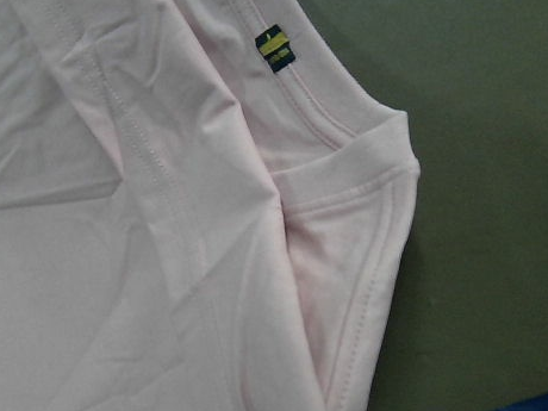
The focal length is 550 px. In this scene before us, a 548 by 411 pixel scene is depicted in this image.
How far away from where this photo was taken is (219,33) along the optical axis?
0.228 m

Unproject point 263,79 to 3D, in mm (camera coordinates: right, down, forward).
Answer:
(-4, -52, 228)

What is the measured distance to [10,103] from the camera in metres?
0.247

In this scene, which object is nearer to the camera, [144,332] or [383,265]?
[383,265]

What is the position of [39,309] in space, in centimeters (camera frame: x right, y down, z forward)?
(-11.2, 4.9, 25.9)

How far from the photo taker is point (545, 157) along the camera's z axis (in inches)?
8.62

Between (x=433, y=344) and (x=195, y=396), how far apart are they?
0.102 m

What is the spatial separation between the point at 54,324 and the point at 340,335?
5.40 inches

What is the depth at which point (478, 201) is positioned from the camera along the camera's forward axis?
0.226 m

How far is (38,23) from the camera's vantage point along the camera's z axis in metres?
0.238

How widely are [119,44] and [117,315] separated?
0.391ft

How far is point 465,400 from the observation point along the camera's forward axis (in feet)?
0.776

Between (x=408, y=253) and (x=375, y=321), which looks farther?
(x=408, y=253)

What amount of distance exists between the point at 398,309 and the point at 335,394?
53 millimetres

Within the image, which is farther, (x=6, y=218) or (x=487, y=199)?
(x=6, y=218)

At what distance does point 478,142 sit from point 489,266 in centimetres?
5.1

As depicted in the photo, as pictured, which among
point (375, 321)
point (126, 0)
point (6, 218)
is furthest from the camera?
point (6, 218)

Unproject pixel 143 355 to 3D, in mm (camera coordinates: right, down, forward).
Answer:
(-57, 66, 241)

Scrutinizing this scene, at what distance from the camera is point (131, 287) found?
245 mm

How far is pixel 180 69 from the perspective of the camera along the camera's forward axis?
0.761ft

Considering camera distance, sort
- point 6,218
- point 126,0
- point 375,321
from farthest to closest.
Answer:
point 6,218
point 126,0
point 375,321

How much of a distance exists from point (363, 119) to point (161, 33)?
92 mm

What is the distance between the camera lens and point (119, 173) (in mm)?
242
